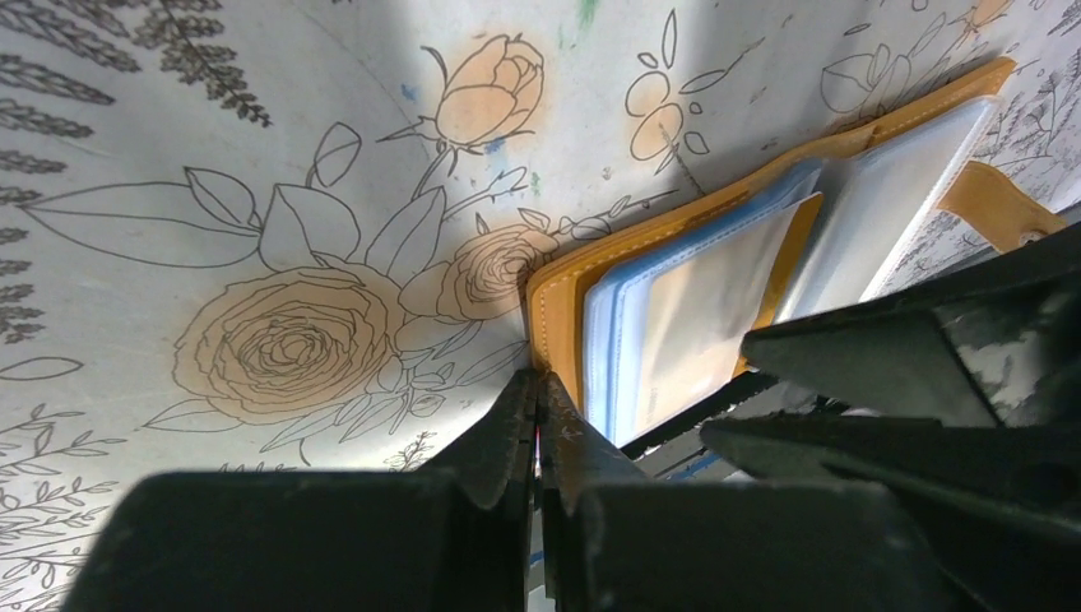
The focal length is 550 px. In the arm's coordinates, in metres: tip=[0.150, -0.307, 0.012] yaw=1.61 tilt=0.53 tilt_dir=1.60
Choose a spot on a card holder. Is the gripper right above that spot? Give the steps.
Card holder: pixel (673, 302)
Where the gripper would land: (531, 374)
Offset right in the image ≈ 0.034 m
Offset up in the image ≈ 0.023 m
Image right, in the arm's axes = (cos(yaw), sin(yaw)) = (cos(1.61), sin(1.61)) = (-0.039, 0.999)
Image up, in the arm's axes = (-sin(yaw), cos(yaw)) = (-0.999, -0.039)
Move = offset right × image right + offset up × image up = 0.034 × (-0.039, 0.999) + 0.023 × (-0.999, -0.039) = (-0.024, 0.033) m
Goal = tip + move = (0.150, -0.307) + (-0.024, 0.033) = (0.126, -0.274) m
Distance to move = √((-0.024)² + 0.033²) = 0.041 m
Lined up (within 0.02 m)? 0.041 ≥ 0.02, so no
